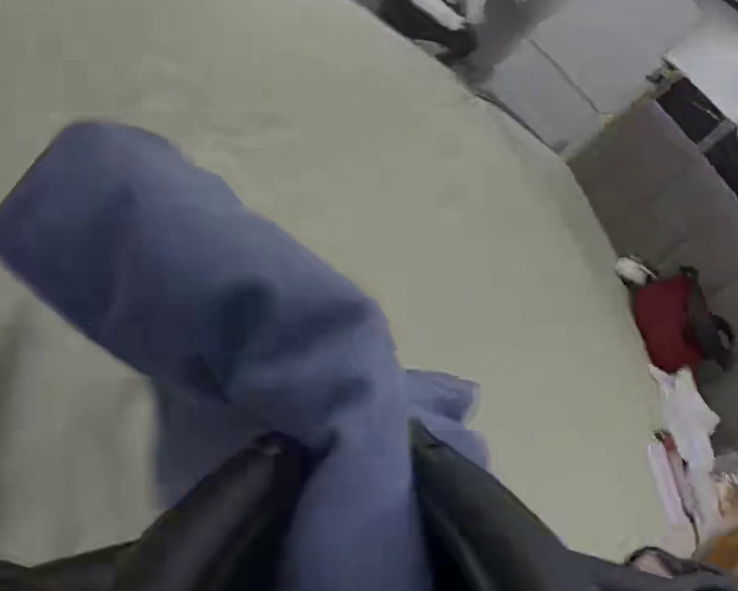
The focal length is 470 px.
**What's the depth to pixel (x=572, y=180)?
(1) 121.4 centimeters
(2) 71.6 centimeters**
1

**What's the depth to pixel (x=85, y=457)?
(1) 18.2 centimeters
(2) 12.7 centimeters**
1

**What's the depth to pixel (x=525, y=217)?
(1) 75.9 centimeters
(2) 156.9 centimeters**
1

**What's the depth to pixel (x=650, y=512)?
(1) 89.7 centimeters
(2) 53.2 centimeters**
2

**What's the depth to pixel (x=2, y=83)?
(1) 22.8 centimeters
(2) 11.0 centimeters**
1

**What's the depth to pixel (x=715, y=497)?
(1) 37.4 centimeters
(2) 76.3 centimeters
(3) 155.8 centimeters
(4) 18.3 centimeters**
2

